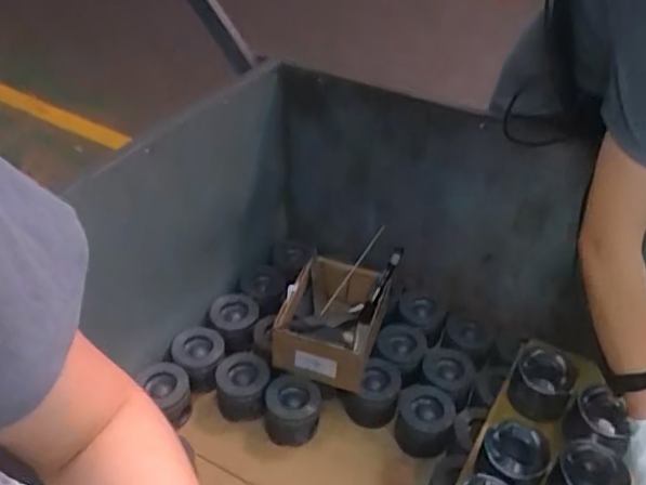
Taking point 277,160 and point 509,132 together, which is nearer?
point 509,132

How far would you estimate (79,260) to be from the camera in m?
0.326

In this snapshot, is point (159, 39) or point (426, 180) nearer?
point (426, 180)

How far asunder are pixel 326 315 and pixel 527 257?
38.7 cm

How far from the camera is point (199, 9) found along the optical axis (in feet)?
3.361

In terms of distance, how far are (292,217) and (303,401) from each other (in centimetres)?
41.2

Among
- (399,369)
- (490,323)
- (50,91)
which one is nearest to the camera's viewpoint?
(399,369)

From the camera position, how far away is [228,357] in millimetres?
1025

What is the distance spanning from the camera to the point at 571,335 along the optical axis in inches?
45.09

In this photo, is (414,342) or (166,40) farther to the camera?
(166,40)

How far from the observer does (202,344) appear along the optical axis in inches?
41.62

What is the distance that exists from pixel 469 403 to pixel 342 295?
0.293m

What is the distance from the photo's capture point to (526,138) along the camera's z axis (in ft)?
3.065

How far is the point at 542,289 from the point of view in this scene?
3.717 feet

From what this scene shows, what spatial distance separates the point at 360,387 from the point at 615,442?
381 mm

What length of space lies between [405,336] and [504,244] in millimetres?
249

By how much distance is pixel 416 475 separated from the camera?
0.943 meters

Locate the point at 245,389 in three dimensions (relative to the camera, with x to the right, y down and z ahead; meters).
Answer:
(-0.129, 0.243, 1.003)

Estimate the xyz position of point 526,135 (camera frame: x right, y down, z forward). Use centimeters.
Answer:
(31.6, -16.5, 93.6)

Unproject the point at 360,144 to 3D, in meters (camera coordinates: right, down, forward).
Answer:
(0.064, -0.164, 1.014)

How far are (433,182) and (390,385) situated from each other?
13.78 inches

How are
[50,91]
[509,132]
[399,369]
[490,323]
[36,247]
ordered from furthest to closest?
[50,91], [490,323], [399,369], [509,132], [36,247]

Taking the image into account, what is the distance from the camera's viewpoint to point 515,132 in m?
0.927
